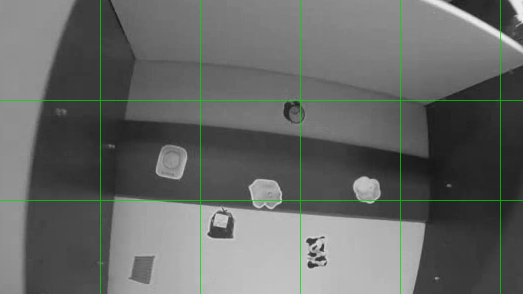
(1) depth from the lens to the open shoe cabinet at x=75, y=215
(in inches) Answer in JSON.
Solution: {"value_in": 9.4}
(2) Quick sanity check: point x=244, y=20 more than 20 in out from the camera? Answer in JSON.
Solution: {"value": false}
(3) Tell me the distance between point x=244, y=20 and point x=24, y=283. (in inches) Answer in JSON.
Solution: {"value_in": 13.8}
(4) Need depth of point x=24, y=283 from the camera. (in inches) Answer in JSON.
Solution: {"value_in": 4.8}
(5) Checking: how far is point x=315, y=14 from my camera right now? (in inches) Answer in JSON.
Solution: {"value_in": 12.7}
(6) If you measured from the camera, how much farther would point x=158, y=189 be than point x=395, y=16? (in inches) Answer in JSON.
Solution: {"value_in": 3.2}
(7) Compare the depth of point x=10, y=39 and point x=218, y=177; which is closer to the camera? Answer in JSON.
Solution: {"value": "point x=10, y=39"}
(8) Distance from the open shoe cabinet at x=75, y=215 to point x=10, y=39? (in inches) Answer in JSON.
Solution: {"value_in": 7.6}
